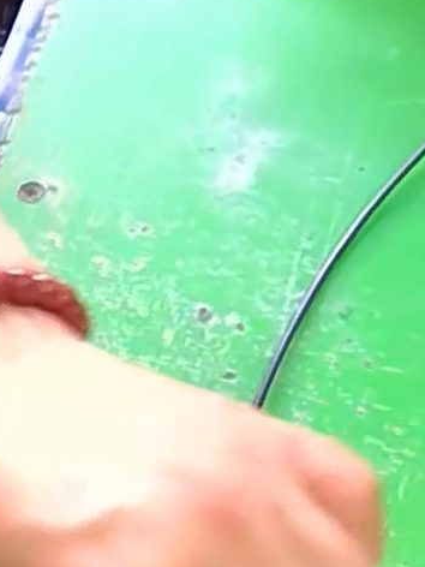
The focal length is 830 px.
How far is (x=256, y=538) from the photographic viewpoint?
14.7 centimetres

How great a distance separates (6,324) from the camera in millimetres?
172

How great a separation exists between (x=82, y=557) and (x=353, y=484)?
0.066 meters

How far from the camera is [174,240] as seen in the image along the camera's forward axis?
292 millimetres

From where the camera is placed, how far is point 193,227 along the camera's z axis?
29.5 cm

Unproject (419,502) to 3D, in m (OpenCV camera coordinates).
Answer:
(0.060, 0.064, 0.245)

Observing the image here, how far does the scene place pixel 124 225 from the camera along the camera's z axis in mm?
291

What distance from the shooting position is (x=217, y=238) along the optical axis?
0.960 feet

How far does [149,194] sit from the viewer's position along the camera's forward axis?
303 millimetres

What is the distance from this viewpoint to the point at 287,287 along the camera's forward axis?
0.931 feet

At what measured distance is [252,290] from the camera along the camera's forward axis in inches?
11.12

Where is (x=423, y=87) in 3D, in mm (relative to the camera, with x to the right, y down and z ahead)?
(73, -67, 326)

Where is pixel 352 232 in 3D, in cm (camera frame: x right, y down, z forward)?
(4.6, -1.6, 29.4)
